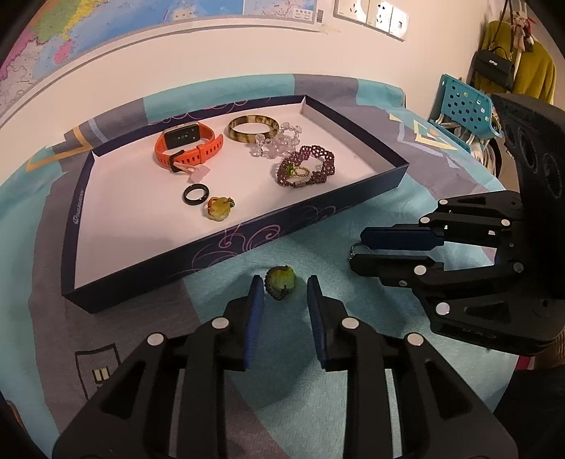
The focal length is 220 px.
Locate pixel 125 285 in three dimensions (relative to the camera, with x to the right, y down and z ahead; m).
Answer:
(-0.093, 0.033, 0.098)

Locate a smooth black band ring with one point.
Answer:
[195,194]

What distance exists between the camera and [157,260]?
0.330ft

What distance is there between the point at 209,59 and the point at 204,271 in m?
0.311

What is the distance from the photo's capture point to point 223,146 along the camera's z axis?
0.215m

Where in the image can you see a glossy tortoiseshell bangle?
[252,128]

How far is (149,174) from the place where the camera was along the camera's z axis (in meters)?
0.180

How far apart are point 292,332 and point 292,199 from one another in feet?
0.339

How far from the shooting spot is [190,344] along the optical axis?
0.227 feet

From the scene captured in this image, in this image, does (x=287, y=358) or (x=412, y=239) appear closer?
(x=287, y=358)

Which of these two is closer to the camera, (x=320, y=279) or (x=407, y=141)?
(x=320, y=279)

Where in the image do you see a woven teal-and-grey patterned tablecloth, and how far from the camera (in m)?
(311, 395), 0.090 m

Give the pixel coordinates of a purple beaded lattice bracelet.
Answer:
[307,166]

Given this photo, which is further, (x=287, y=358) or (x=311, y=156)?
(x=311, y=156)

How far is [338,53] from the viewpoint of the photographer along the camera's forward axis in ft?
1.068

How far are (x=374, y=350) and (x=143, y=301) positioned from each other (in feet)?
0.429

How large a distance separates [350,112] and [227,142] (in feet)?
0.707

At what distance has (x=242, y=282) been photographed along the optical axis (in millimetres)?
130

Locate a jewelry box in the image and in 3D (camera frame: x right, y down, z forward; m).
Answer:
(247, 244), at (-0.023, 0.010, 0.135)

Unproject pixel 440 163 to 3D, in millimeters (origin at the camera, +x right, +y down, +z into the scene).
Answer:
(243, -100, 262)

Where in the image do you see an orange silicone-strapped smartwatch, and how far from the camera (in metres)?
(187,144), 0.216 metres

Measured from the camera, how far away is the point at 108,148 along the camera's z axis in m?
0.177

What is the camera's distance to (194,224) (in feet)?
0.495
